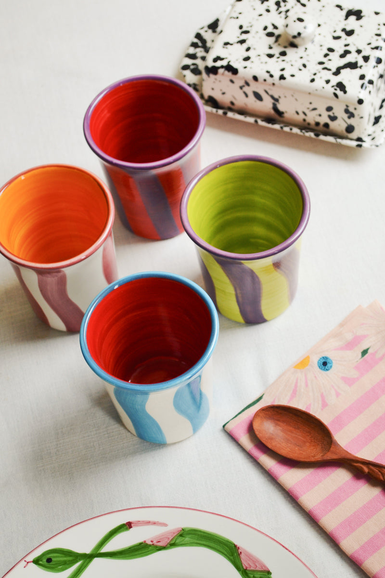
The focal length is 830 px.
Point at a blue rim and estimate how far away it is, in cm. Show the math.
Pixel: (159, 384)
Endpoints: (81, 348), (218, 318)
Apparent size = √((218 - 81)² + (348 - 318)²) = 140 px
Actual size ≈ 8.3 cm
Distance = focal length × actual size / apparent size = 830 × 8.3 / 140 = 49.2 cm
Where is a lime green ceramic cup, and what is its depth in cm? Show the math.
Pixel: (248, 234)
Endpoints: (240, 156), (255, 321)
Apparent size = √((255 - 240)² + (321 - 156)²) = 166 px
Actual size ≈ 11.3 cm
Distance = focal length × actual size / apparent size = 830 × 11.3 / 166 = 56.5 cm
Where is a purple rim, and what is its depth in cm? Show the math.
Pixel: (245, 255)
Endpoints: (181, 211), (309, 208)
Apparent size = √((309 - 181)² + (211 - 208)²) = 128 px
Actual size ≈ 8.2 cm
Distance = focal length × actual size / apparent size = 830 × 8.2 / 128 = 53.2 cm
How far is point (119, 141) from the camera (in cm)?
64.7
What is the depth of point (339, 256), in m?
0.62
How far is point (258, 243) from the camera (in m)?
0.61
